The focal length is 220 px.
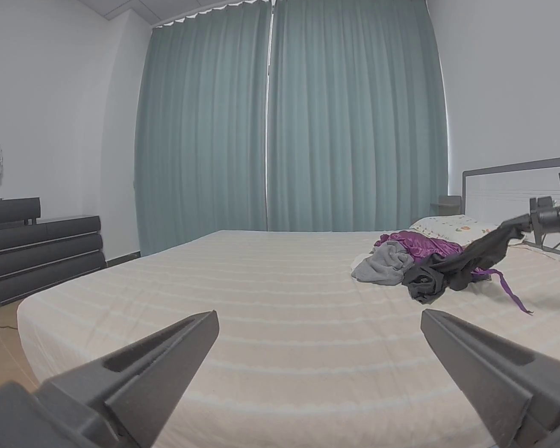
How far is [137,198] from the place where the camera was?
2.416 m

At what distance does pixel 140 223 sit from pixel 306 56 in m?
2.539

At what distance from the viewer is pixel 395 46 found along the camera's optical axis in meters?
1.541

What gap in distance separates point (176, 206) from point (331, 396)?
2.370 metres

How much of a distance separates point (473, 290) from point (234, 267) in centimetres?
84.4

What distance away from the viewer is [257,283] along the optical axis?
0.733 metres

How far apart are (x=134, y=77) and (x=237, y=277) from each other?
2808 millimetres

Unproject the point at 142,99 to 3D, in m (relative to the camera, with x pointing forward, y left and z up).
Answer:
(2.243, 1.687, 1.416)

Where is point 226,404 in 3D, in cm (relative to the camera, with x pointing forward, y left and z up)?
(28.5, 9.0, -27.1)

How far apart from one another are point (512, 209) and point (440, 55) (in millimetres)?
1672

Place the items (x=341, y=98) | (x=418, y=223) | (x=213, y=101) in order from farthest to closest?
1. (x=213, y=101)
2. (x=341, y=98)
3. (x=418, y=223)

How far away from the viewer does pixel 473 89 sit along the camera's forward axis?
3.497ft

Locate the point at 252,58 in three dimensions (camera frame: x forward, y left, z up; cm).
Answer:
(188.2, 33.3, 162.3)

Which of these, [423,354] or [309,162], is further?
[309,162]

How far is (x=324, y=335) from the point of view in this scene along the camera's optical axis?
17.06 inches

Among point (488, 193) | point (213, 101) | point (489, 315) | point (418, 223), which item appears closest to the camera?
point (489, 315)

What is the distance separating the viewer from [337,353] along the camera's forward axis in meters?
0.376

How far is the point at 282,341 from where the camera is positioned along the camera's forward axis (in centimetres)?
42.9

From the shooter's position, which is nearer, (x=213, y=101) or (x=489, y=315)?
(x=489, y=315)

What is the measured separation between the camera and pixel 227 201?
2.149m

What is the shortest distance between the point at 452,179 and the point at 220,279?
196.8 centimetres

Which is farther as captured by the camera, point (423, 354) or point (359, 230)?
point (359, 230)

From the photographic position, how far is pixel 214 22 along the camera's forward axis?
1.921 meters
